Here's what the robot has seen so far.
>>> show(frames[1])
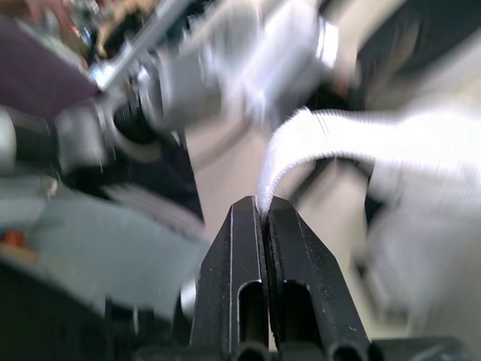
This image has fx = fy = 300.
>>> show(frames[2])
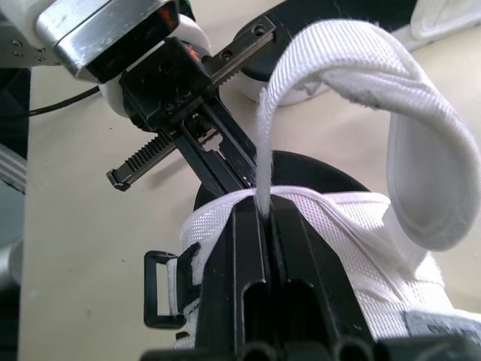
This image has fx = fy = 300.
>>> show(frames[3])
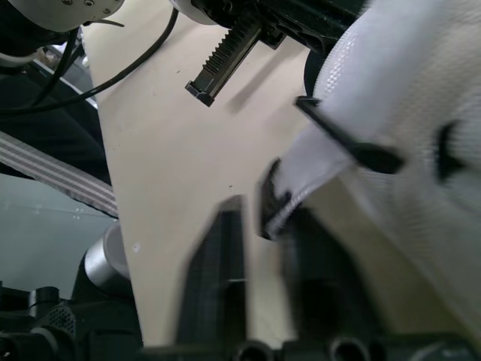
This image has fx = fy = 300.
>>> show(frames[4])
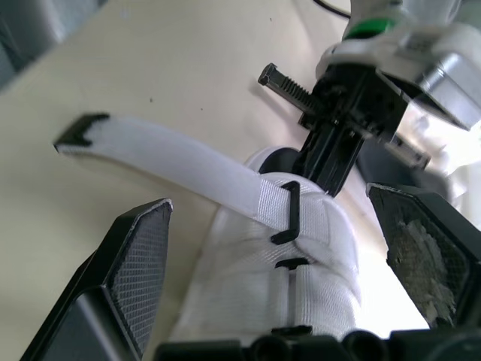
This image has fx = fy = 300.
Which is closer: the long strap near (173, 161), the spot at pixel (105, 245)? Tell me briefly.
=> The spot at pixel (105, 245), by the look of it.
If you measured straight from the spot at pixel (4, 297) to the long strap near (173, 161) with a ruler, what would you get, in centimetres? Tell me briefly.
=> My estimate is 7.9 cm.
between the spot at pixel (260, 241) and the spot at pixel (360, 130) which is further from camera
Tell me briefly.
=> The spot at pixel (360, 130) is the more distant one.
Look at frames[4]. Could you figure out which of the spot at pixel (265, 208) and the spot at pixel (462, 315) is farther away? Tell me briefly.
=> That's the spot at pixel (265, 208).
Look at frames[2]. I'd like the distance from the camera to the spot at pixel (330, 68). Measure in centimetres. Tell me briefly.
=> Approximately 6.3 cm.
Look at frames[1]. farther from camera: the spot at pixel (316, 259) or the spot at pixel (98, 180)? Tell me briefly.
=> It would be the spot at pixel (98, 180).
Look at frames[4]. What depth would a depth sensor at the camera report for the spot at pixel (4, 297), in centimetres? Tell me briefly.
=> About 10.6 cm.
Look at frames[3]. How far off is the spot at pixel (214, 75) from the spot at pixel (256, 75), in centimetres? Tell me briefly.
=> approx 4.8 cm
